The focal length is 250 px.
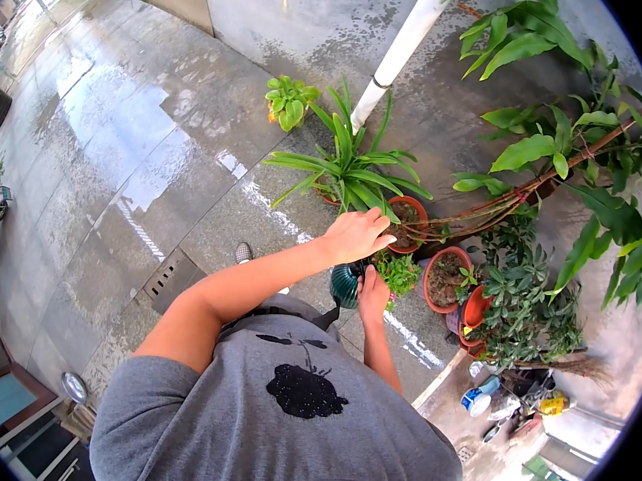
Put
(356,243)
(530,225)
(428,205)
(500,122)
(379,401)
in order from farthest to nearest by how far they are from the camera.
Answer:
1. (428,205)
2. (530,225)
3. (500,122)
4. (356,243)
5. (379,401)

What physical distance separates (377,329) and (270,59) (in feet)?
5.192

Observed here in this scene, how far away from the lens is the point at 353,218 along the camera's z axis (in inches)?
16.48

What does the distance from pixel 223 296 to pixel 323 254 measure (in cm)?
17.1

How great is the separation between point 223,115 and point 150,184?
654 millimetres

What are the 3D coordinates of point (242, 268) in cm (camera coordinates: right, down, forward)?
(-11.2, 4.2, 33.9)

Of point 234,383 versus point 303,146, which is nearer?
point 234,383

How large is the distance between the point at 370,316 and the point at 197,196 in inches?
49.57

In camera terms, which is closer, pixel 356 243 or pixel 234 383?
pixel 234 383

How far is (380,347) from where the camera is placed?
450 millimetres

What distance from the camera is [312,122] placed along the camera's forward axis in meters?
1.414

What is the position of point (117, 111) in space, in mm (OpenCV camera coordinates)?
(-1549, -980, 1201)

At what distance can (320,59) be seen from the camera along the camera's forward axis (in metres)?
0.988

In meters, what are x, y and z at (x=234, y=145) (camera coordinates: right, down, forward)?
(-0.520, -0.574, 1.346)

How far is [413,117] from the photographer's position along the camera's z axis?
930 millimetres

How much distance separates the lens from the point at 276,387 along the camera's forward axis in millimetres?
223

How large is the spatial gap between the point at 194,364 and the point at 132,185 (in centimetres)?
162.0

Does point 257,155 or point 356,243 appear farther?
point 257,155

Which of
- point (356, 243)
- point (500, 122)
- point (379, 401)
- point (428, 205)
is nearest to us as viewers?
point (379, 401)

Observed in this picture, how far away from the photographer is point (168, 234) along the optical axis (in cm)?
128.7

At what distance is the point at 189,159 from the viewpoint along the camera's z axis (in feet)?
4.323

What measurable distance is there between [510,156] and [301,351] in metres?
0.631

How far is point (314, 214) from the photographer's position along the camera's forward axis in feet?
4.808
